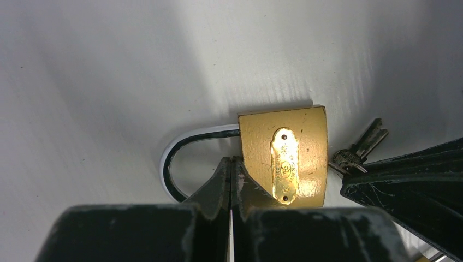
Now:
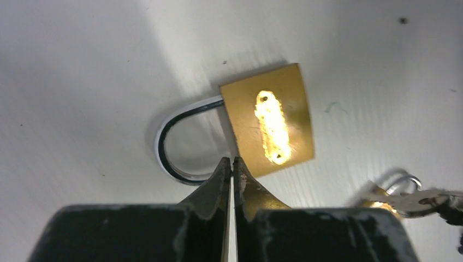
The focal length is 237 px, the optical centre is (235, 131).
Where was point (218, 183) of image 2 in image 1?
on the gripper
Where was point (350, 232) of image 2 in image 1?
on the gripper
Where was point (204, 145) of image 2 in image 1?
hidden
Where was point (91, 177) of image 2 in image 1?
hidden
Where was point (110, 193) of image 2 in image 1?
hidden
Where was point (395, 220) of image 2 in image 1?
on the gripper
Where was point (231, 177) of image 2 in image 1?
on the gripper
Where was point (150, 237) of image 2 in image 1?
on the gripper
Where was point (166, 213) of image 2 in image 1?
on the gripper
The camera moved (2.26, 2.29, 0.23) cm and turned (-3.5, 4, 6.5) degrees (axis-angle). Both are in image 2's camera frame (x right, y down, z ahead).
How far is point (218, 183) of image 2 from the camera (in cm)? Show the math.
Same point in image 1: it moves with the camera, so can't triangulate
Estimated depth ≈ 9.9 cm
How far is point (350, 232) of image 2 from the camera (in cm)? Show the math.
Same point in image 1: it moves with the camera, so can't triangulate
Estimated depth ≈ 3.1 cm
